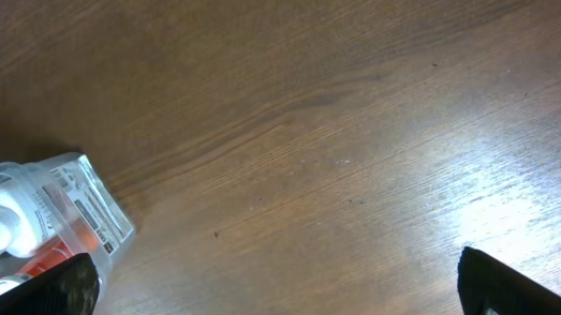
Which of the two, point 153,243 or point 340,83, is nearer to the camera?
point 340,83

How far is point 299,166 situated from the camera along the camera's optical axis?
1.141ft

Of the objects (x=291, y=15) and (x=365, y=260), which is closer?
(x=291, y=15)

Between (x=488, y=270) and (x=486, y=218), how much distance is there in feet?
1.054

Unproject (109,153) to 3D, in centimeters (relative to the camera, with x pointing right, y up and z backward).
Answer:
(-17.4, 0.4, -34.7)

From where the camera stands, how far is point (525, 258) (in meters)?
0.370

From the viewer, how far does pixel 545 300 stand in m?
0.068

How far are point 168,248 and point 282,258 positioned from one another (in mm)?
123

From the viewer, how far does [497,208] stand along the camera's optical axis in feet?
1.169

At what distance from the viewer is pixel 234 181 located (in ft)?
1.156

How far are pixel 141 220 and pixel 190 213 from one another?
5.4cm

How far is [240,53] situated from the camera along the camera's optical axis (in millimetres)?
321

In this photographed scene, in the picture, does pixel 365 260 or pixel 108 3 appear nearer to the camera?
pixel 108 3

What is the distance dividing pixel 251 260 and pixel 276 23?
243mm

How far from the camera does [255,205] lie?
359mm

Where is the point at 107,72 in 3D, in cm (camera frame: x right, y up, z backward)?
(-16.8, 8.3, -32.6)

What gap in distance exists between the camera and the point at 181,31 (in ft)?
1.039

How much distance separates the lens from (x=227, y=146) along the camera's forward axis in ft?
1.126

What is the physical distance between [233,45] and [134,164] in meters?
0.156

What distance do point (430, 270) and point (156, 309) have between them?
11.94 inches

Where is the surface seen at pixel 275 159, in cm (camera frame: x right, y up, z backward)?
(-0.6, -0.1, -34.6)
